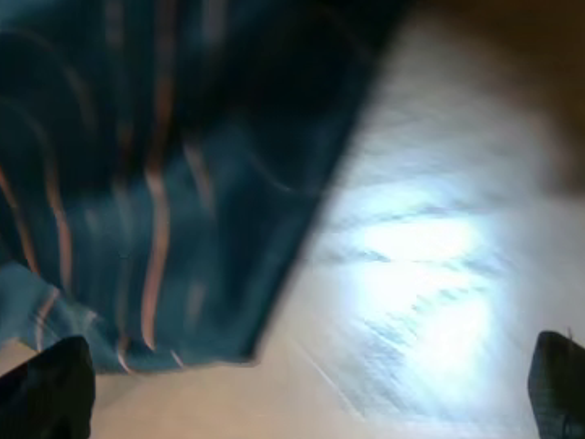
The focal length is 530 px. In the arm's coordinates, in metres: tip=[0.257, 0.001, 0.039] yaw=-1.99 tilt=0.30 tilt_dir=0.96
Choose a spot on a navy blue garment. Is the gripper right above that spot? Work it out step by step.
Navy blue garment: pixel (83, 59)
Going straight down, the gripper lands at: (365, 248)
Gap right in the image ≈ -0.081 m
Gap up in the image ≈ 0.046 m
Image right, in the arm's axes = (cos(yaw), sin(yaw)) = (cos(-1.99), sin(-1.99)) = (-0.407, -0.913)
Image up, in the arm's axes = (-sin(yaw), cos(yaw)) = (0.913, -0.407)
Move = gap right * image right + gap up * image up = -0.081 * (-0.407, -0.913) + 0.046 * (0.913, -0.407) = (0.075, 0.055) m
Goal = tip + move = (0.257, 0.001) + (0.075, 0.055) = (0.332, 0.056) m
Length of the move = sqrt(0.075^2 + 0.055^2) = 0.093 m
Lined up (within 0.02 m)? 0.093 >= 0.02, so no
